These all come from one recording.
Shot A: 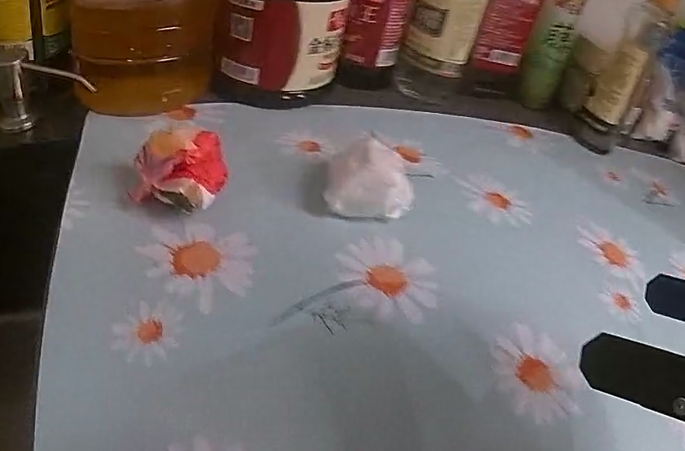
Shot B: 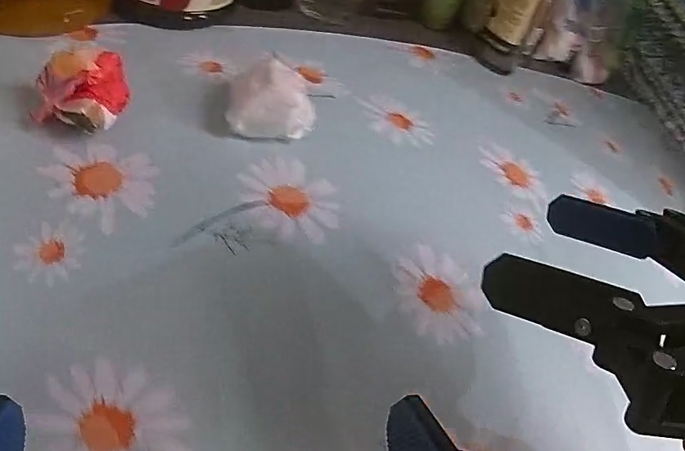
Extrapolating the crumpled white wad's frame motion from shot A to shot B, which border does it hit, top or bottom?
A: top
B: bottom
A: top
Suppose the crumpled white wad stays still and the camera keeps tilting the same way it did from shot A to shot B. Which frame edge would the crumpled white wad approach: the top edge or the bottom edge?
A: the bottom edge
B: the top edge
B: the top edge
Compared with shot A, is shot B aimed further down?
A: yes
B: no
A: yes
